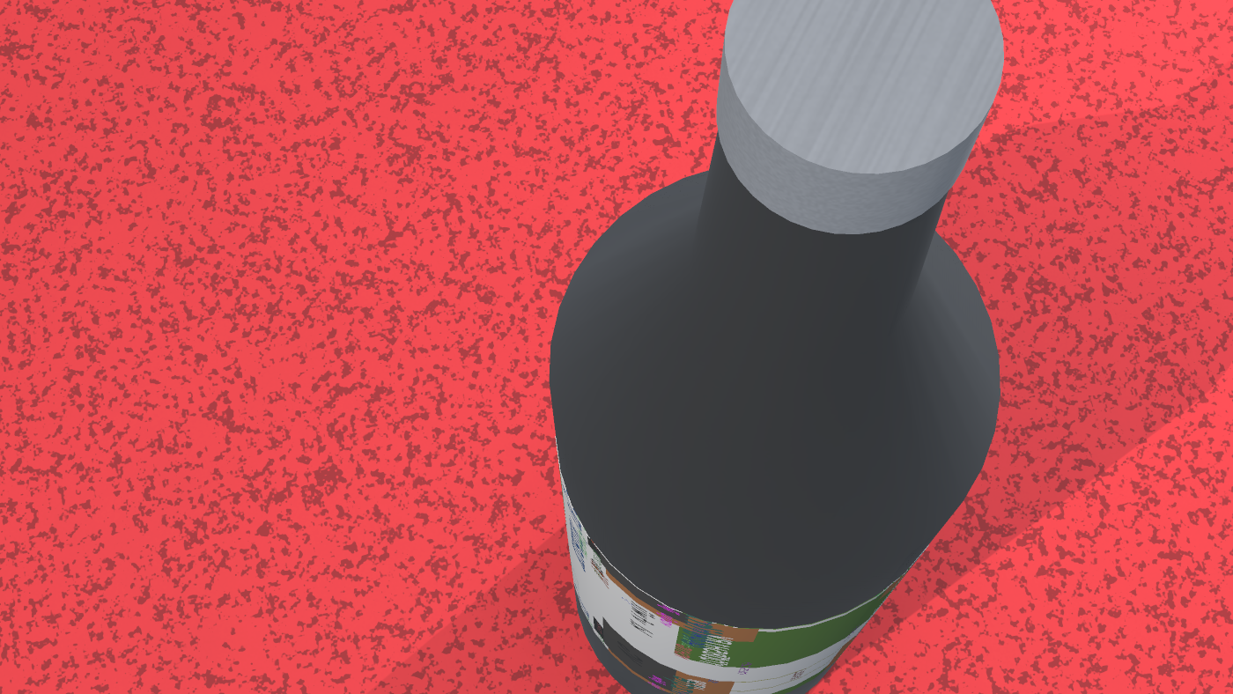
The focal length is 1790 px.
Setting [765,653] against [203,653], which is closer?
[765,653]

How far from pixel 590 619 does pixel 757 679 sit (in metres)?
0.053

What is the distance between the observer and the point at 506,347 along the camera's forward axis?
0.498 m

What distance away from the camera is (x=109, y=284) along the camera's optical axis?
1.654ft

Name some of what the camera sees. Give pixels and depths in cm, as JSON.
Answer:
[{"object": "bottle", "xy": [781, 354], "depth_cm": 24.4}]

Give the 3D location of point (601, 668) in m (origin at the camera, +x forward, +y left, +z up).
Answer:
(0.470, 0.004, -0.084)

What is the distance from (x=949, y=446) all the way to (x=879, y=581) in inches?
1.41

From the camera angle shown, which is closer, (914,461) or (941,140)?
(941,140)

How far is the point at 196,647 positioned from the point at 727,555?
233 millimetres

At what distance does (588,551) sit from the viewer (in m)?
0.343

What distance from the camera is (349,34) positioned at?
1.735 ft

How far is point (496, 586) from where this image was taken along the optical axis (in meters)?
0.477

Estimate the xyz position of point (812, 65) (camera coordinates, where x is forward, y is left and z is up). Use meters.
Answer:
(0.191, -0.021, 0.030)

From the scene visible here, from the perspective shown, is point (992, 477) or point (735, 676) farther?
point (992, 477)

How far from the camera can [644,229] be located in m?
0.281

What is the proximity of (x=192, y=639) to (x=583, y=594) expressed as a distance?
0.408 ft

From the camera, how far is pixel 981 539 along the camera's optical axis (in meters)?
0.481

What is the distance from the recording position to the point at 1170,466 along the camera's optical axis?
488 millimetres
